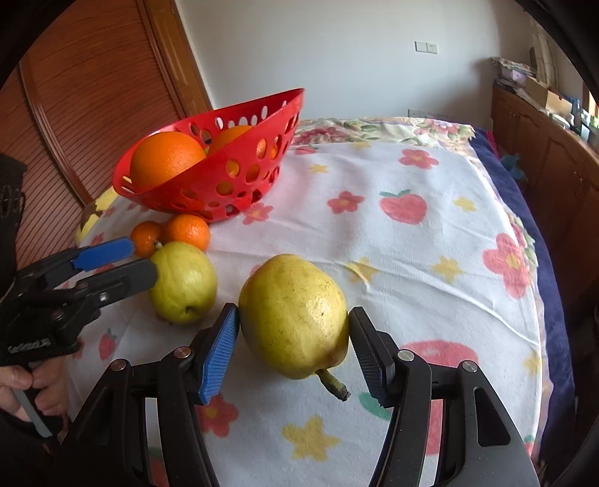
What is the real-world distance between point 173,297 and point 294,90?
0.251 m

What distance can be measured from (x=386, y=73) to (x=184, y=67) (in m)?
1.698

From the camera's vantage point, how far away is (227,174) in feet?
0.553

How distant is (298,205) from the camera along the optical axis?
0.778 ft

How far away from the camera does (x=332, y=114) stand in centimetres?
173.2

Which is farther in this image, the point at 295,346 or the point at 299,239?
the point at 299,239

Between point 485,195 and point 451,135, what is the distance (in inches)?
36.20

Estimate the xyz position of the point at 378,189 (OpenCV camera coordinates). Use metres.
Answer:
(0.090, -0.062, 0.226)

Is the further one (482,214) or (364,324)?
(482,214)

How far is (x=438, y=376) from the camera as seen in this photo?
6.2 cm

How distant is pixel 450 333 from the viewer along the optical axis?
0.395 ft

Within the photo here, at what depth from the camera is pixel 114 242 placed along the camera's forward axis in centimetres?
15.1

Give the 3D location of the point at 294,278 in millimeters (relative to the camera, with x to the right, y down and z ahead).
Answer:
(1, 14, 105)

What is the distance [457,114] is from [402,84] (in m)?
0.534

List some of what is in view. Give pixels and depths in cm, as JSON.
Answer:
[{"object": "red perforated basket", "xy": [240, 142], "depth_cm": 14.9}, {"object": "white cloth", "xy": [393, 240], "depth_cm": 18.1}, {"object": "yellow pear", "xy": [294, 332], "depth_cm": 9.4}, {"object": "green-yellow pear", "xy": [184, 287], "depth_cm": 13.7}]

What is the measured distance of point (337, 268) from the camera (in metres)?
0.176

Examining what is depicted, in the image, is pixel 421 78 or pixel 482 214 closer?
pixel 482 214

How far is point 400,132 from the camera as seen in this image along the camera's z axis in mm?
873
